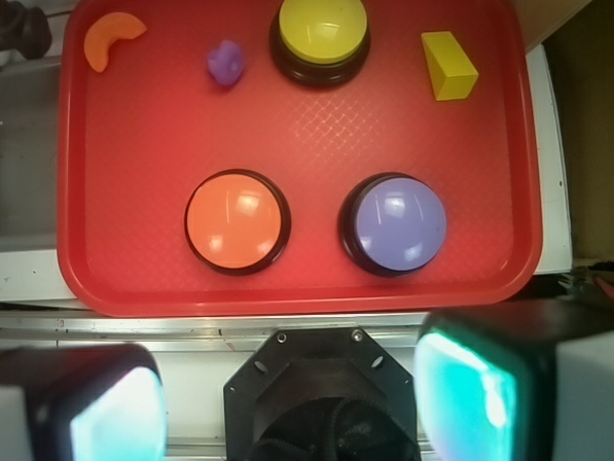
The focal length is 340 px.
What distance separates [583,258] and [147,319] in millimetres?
385

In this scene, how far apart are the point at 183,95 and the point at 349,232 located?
182 millimetres

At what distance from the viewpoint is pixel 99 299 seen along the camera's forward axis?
0.847 ft

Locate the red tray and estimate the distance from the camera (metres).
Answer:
(143, 194), 0.276 metres

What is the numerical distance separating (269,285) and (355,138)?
14.4 cm

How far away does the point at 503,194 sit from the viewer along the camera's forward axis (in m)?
0.298

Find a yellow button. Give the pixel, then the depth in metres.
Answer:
(323, 30), 0.259 metres

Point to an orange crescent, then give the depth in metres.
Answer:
(112, 38), 0.280 metres

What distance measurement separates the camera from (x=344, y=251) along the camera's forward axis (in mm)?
284

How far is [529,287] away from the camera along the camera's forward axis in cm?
29.8

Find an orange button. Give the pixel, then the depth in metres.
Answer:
(236, 219), 0.247 metres

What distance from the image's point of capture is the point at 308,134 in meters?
0.290

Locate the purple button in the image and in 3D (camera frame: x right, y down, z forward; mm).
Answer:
(395, 223), at (66, -5, 255)

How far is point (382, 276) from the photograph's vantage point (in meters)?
0.283

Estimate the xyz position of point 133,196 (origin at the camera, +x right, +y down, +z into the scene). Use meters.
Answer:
(-0.145, -0.029, 0.276)

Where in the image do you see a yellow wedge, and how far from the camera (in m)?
(450, 65), 0.282 m

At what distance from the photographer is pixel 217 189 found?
0.817 feet

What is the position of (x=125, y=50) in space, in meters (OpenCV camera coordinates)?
(-0.159, -0.159, 0.285)

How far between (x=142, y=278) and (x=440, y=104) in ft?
0.969

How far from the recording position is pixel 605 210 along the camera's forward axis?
278mm
